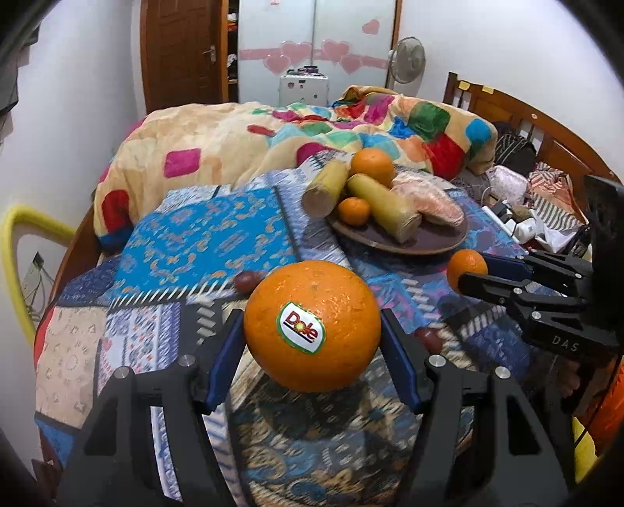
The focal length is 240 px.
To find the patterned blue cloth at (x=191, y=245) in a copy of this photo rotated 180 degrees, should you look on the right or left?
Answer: right
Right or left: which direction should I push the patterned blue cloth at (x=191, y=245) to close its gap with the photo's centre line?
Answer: right
